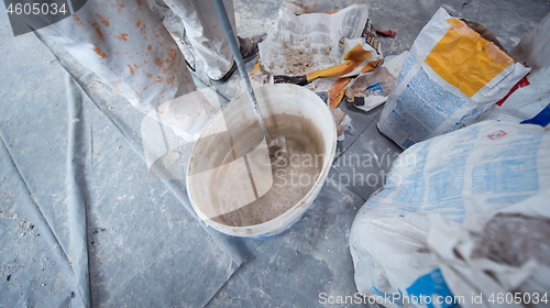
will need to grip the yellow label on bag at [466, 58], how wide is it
22 cm
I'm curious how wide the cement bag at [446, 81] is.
33 cm
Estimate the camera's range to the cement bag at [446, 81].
91 cm
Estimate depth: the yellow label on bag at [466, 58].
84 cm
